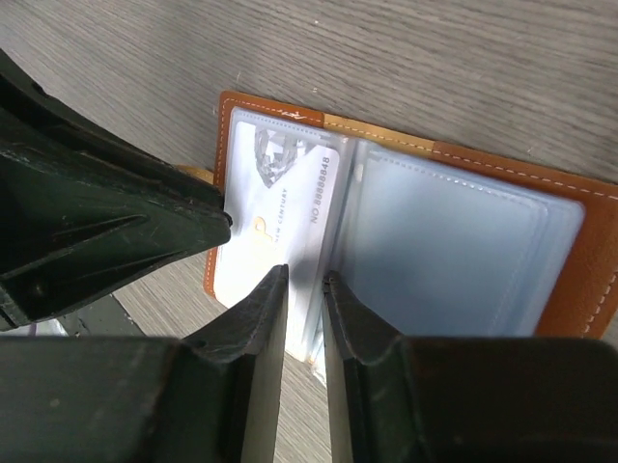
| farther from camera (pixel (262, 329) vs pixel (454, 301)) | pixel (454, 301) |
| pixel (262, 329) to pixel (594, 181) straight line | 4 inches |
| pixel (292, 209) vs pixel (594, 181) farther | pixel (292, 209) |
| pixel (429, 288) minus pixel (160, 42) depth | -3 inches |
